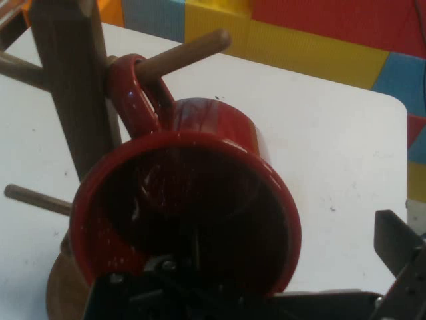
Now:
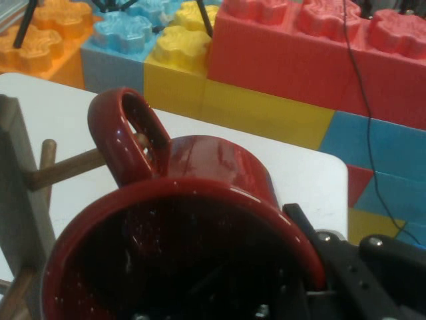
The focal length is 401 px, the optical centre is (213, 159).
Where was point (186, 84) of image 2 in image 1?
[228, 25]
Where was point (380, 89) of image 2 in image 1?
out of view
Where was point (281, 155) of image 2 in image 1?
[334, 95]
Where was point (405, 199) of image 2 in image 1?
out of view
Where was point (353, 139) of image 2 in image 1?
[407, 82]
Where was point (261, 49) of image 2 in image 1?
out of view
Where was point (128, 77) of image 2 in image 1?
[168, 19]
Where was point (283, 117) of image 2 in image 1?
[332, 59]
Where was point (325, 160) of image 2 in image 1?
[383, 100]
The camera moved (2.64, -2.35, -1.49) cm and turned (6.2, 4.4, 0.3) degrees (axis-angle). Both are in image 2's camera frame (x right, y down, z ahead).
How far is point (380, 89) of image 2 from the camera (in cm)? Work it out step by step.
Match in image 1: out of view, so can't triangulate
Depth by eye ≈ 86.2 cm
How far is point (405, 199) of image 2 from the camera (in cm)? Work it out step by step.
Match in image 1: out of view, so can't triangulate
Depth by eye ≈ 108.2 cm
